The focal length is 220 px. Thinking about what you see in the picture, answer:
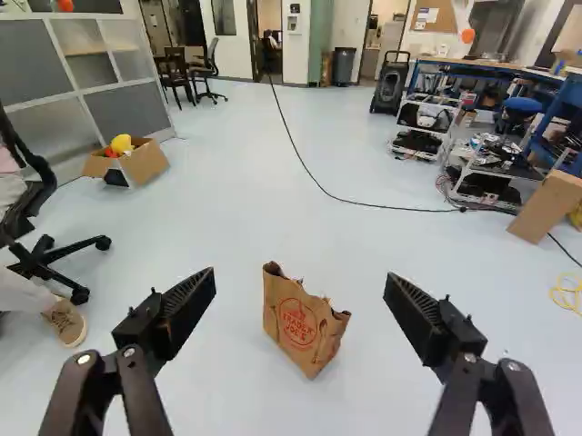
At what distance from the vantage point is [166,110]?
249.0 centimetres

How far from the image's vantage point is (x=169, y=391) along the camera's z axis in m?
0.805

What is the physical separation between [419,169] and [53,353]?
9.796 ft

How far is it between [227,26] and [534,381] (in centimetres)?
800.8

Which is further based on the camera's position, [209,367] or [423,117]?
[423,117]

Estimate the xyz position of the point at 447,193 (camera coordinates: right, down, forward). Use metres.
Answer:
(1.333, -0.305, 1.932)

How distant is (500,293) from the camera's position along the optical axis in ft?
3.857

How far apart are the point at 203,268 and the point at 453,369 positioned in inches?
51.54

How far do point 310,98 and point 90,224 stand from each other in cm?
488.1

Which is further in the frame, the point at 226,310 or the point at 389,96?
the point at 389,96

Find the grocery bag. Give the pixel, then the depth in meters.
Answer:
[305,328], 0.795 meters

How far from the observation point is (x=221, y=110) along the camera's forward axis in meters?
3.940

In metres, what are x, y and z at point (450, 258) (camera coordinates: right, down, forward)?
(0.959, 0.198, 1.365)

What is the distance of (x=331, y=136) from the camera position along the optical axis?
3.017 metres

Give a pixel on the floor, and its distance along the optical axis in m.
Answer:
[232,391], 0.811 m

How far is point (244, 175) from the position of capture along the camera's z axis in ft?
6.828

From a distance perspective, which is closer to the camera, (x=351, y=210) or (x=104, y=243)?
(x=104, y=243)

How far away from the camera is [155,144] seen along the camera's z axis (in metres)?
1.844

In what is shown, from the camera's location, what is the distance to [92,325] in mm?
971
